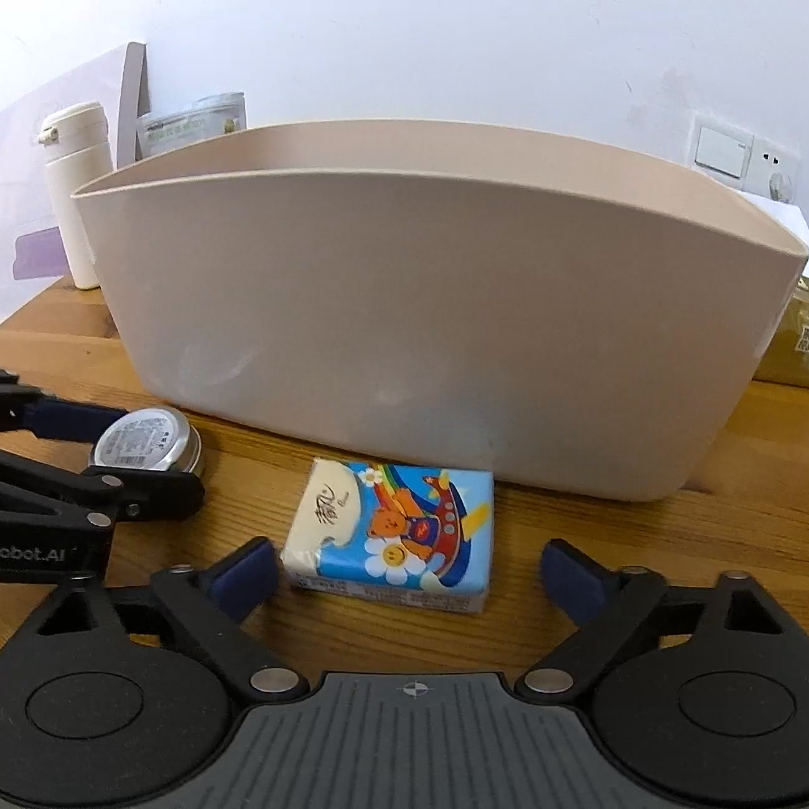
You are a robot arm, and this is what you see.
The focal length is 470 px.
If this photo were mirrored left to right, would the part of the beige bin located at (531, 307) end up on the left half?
yes

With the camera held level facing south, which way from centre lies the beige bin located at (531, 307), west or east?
west

